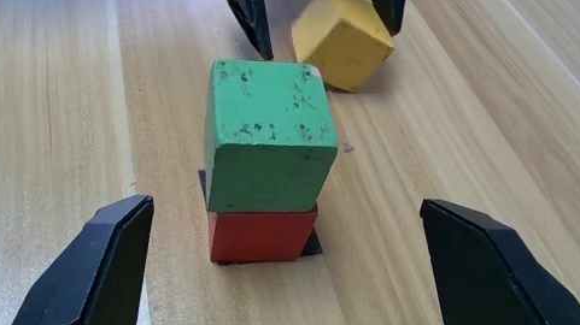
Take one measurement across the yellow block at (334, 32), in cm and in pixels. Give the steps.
Actual size ~ 5.4 cm
Endpoints: (306, 8), (376, 68)
Size in the image = sqrt((376 - 306)**2 + (68 - 8)**2) = 92 px
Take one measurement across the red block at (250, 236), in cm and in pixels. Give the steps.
Actual size ~ 4.1 cm
Endpoints: (210, 239), (310, 232)
Size in the image = sqrt((310 - 210)**2 + (239 - 232)**2) = 100 px
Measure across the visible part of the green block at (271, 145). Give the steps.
Actual size ~ 5.4 cm
Endpoints: (271, 63), (271, 211)
Size in the image = 211 - 63 = 148 px
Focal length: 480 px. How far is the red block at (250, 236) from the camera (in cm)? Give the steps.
Distance = focal length * actual size / size in the image = 480 * 4.1 / 100 = 19.7 cm
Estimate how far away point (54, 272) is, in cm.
8.8
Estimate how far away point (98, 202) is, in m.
0.221
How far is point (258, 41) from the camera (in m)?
0.259
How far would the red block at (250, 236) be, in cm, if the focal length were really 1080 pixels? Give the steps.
Distance = focal length * actual size / size in the image = 1080 * 4.1 / 100 = 44.3 cm
